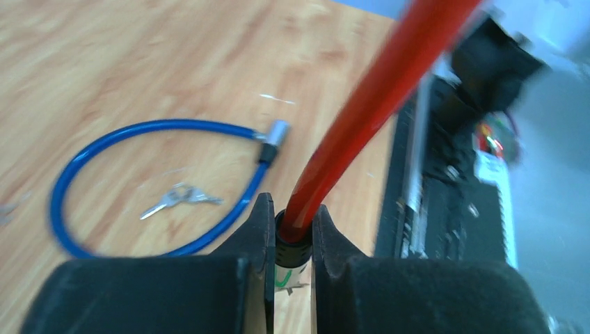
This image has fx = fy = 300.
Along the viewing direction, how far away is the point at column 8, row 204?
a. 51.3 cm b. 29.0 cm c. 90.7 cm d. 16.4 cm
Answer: b. 29.0 cm
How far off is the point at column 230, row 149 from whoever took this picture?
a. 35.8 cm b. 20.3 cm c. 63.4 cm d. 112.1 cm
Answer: a. 35.8 cm
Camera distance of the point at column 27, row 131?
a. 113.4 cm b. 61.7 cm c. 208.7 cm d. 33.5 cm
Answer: d. 33.5 cm
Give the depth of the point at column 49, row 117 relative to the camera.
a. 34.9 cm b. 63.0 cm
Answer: a. 34.9 cm
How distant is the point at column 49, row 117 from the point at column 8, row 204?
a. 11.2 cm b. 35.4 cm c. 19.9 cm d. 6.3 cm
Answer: a. 11.2 cm
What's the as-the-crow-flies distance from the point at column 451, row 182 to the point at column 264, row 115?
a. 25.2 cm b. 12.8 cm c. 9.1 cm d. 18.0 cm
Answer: a. 25.2 cm
